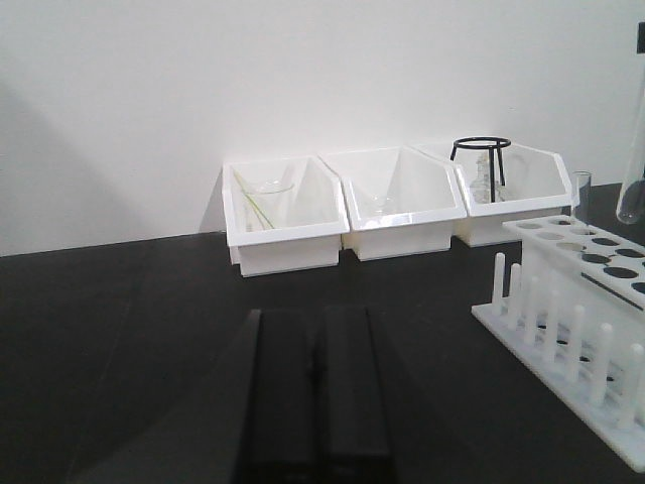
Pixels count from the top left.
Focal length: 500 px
From the surface at (283, 55), how far is the surface at (446, 88)? Report lengths in cm. A rough figure will do.
28
From the surface at (442, 397), how far is the surface at (108, 83)? Report lengths in cm. A rough figure will do.
64
From the surface at (189, 167), how far is the surface at (49, 275)? Report lengths in cm. A rough figure will do.
26
Find the depth of the surface at (283, 55). Report lengths in cm. A rough figure will do.
78
The surface at (442, 397) — depth? Report lengths in cm. A rough figure will do.
41
